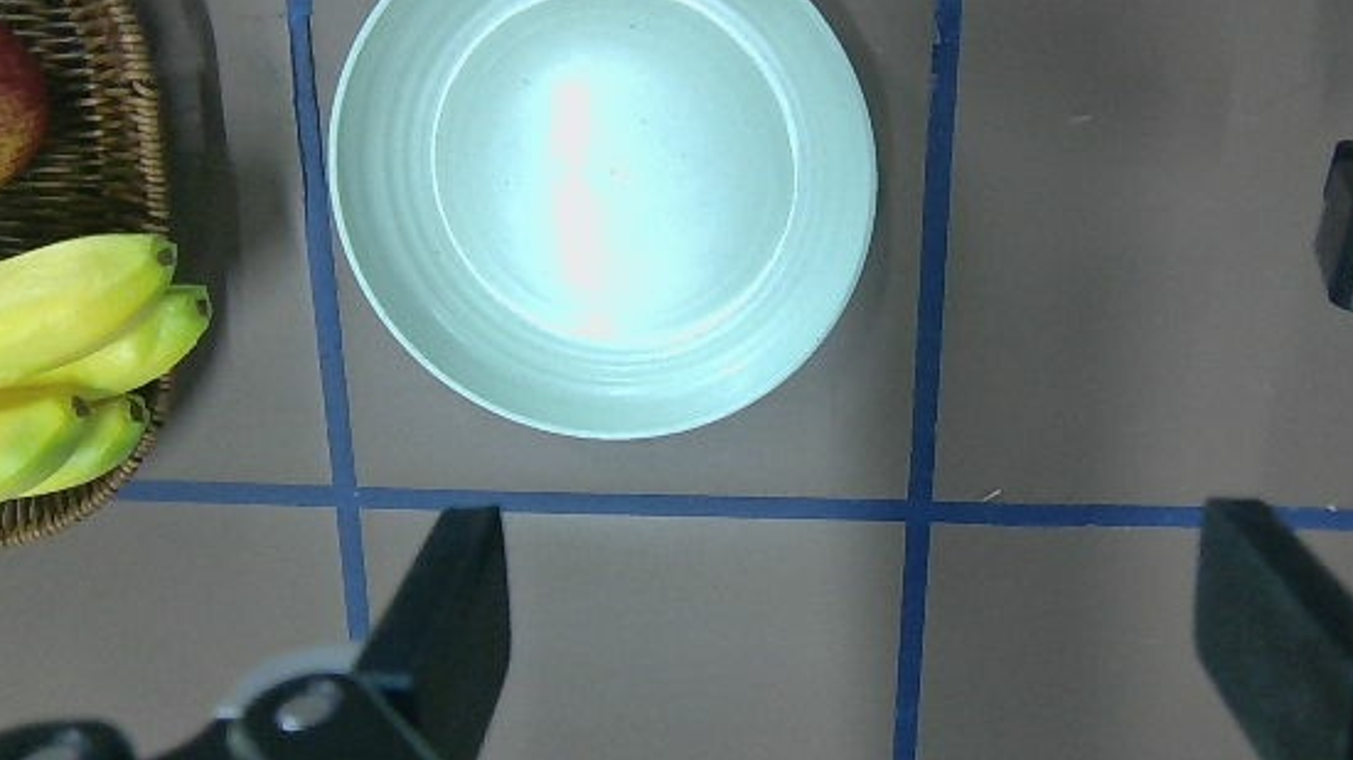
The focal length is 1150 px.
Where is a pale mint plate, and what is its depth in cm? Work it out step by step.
Location: (603, 153)
Edges: (330, 169), (874, 169)
Size in the image = 874 - 330 = 544 px
Actual size ≈ 19.6 cm
Depth = focal length · actual size / size in the image = 1150 · 19.6 / 544 = 41.4 cm
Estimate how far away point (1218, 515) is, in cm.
14.0
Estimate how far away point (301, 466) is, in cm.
47.6
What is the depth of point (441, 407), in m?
0.466
